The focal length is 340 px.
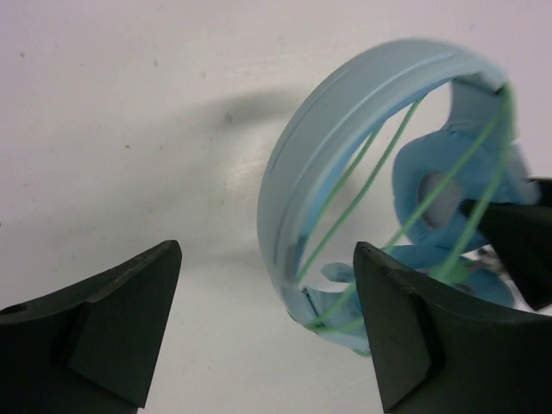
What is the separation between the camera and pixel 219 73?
0.320 metres

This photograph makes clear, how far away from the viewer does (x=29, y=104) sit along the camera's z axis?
286 mm

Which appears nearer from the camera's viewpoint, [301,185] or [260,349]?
[301,185]

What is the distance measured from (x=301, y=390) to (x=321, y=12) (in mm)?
411

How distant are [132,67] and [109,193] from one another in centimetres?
11.6

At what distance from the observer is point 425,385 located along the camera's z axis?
0.253ft

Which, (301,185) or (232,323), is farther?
(232,323)

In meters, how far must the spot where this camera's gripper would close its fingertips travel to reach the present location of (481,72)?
0.139

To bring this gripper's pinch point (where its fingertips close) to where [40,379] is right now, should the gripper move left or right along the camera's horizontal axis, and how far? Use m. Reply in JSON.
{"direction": "left", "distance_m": 0.040}

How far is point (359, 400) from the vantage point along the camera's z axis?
40.4cm

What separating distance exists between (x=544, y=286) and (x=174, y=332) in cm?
31.1

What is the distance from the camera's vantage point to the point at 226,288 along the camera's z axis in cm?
34.8

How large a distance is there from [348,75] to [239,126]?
19.2cm

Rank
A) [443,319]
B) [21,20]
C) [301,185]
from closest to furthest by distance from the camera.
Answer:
[443,319], [301,185], [21,20]

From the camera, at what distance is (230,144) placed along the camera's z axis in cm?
33.1

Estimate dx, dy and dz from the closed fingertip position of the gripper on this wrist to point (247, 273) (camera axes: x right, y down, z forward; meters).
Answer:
(-0.022, 0.053, 0.202)

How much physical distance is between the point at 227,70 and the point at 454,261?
256 millimetres

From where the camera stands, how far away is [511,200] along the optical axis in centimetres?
21.1

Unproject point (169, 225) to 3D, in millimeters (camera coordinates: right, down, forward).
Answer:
(-101, 17, 327)

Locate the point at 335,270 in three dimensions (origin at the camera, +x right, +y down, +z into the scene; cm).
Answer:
(4.4, 4.5, 23.9)

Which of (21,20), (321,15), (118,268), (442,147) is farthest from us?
(321,15)

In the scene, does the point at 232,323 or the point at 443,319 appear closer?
the point at 443,319

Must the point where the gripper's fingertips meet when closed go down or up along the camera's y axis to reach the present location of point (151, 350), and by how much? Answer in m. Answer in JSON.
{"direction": "down", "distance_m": 0.035}

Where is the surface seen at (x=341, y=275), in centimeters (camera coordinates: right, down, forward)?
(4.8, 4.8, 23.5)

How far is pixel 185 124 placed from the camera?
319 mm

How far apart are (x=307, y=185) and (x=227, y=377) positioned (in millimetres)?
294

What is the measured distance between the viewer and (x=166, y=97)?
31.2 centimetres
